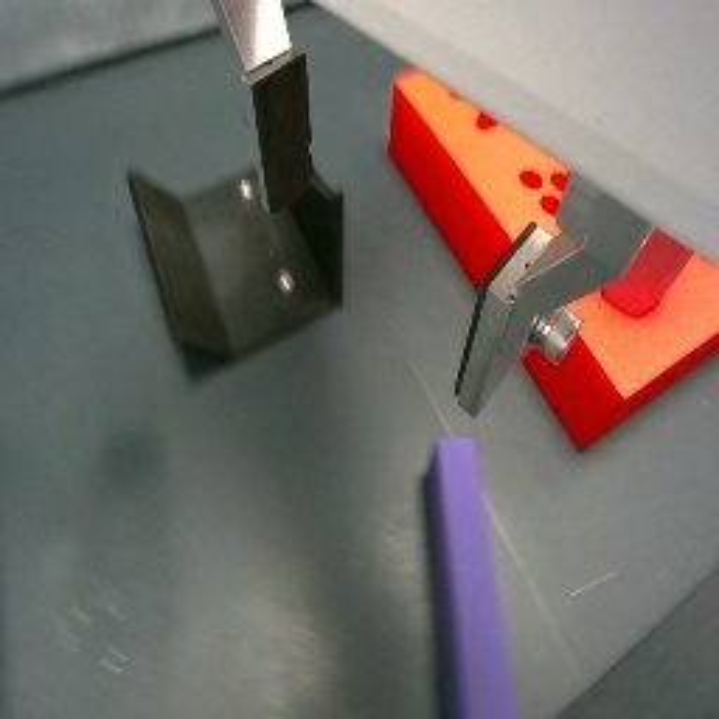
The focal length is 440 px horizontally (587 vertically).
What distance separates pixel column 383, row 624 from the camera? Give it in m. Depth: 0.218 meters.
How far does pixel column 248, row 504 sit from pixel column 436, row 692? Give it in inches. ~4.7 inches
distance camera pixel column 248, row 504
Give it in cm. 24.1 centimeters from the camera.
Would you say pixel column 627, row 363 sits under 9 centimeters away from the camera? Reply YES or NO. NO
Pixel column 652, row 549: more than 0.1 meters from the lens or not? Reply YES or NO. YES
